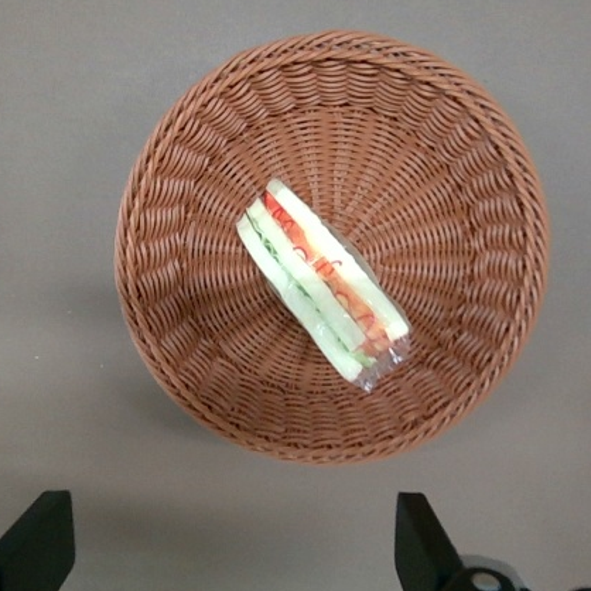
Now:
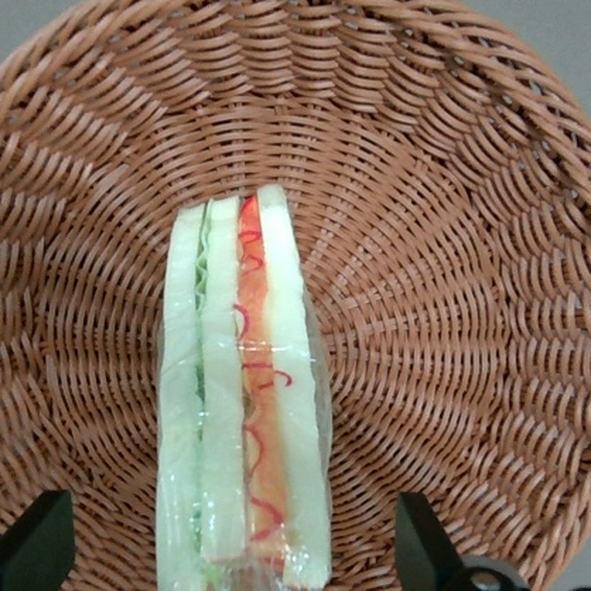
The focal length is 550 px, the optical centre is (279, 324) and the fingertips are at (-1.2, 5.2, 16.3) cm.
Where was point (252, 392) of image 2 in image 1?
[327, 278]
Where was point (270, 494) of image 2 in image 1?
[362, 310]
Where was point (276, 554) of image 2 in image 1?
[379, 330]
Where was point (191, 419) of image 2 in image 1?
[309, 306]
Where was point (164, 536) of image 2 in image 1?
[331, 356]
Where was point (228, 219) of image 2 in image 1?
[262, 212]
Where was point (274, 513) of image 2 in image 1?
[369, 316]
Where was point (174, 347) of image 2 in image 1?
[280, 284]
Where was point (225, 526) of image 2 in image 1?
[352, 333]
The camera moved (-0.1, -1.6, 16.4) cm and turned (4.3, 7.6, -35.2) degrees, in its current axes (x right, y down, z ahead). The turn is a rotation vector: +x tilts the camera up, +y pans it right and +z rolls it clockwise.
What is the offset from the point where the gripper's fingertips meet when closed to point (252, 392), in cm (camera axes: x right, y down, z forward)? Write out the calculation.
In image 1: (327, 278)
Lens distortion: small
Corrected for the turn = (327, 278) rotated by (-4.3, -7.6, 35.2) degrees = (264, 331)
Parallax in y = 331 - 392 = -61 px
Pixels from centre = 331 - 324 = 7 px
Depth = (focal length * move down - pixels from centre * move ahead) / parallax = (550 * (-1.6) - 7 * 16.4) / (-61) = (-880 - 114.8) / (-61) = -994.8 / (-61) = 16.3 cm
Right of the camera = (x - centre x) * depth / focal length = (252 - 279) * 16.3 / 550 = -0.8 cm
Down from the camera = (y - centre y) * depth / focal length = (392 - 324) * 16.3 / 550 = 2.0 cm
Offset = (right, down, depth) - fingertips = (-0.8, 2.0, 16.3) - (-1.2, 5.2, 16.3) = (0.4, -3.2, 0.0) cm
Between the fingers? no
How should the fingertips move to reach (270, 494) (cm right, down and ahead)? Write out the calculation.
In image 1: (362, 310)
Lens distortion: small
Corrected for the turn = (362, 310) rotated by (-4.3, -7.6, 35.2) degrees = (274, 377)
Parallax in y = 377 - 494 = -117 px
Pixels from centre = 377 - 324 = 53 px
Depth = (focal length * move down - pixels from centre * move ahead) / parallax = (550 * (-1.6) - 53 * 16.4) / (-117) = (-880 - 869.2) / (-117) = -1749.2 / (-117) = 15.0 cm
Right of the camera = (x - centre x) * depth / focal length = (270 - 279) * 15.0 / 550 = -0.2 cm
Down from the camera = (y - centre y) * depth / focal length = (494 - 324) * 15.0 / 550 = 4.6 cm
Offset = (right, down, depth) - fingertips = (-0.2, 4.6, 15.0) - (-1.2, 5.2, 16.3) = (1.0, -0.6, -1.3) cm
Between the fingers? yes
